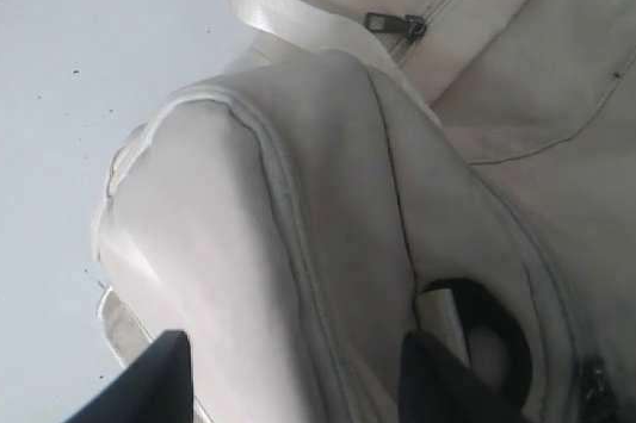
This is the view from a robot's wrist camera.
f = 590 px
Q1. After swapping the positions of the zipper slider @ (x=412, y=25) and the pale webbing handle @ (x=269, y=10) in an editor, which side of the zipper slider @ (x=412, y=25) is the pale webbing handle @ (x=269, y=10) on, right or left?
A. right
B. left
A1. A.

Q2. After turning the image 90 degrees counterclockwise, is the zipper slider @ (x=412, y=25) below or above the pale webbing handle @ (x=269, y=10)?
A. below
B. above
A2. B.

